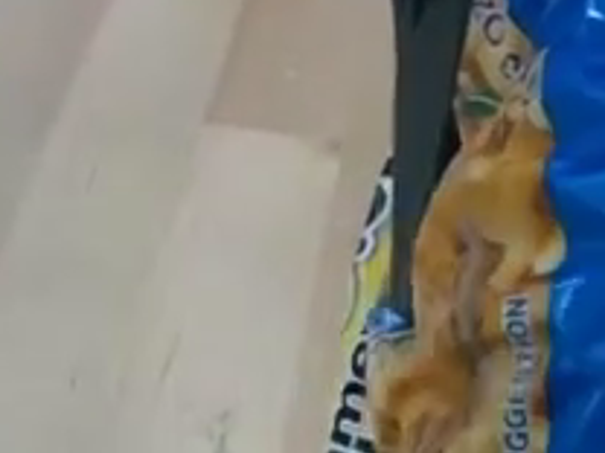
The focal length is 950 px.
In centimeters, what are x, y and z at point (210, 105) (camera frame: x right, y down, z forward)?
(-3.0, -4.1, 34.4)

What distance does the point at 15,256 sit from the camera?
0.989ft

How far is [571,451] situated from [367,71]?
0.291 m

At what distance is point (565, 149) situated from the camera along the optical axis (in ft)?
0.262

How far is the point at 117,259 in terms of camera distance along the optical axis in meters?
0.300

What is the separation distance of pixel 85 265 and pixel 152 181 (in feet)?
0.127

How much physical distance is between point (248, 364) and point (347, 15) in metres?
0.162

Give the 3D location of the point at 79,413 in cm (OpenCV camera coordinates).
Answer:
(-6.0, 5.2, 26.4)

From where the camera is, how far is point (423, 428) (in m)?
0.089

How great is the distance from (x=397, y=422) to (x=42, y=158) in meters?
0.255

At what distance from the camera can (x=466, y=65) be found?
0.095 metres

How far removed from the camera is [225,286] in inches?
11.49

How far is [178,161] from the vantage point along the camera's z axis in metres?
0.327

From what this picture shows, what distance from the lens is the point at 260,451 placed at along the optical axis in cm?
25.4

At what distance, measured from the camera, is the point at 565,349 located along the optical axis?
7.6 cm

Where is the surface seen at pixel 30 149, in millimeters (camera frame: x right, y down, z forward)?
(-88, -24, 332)
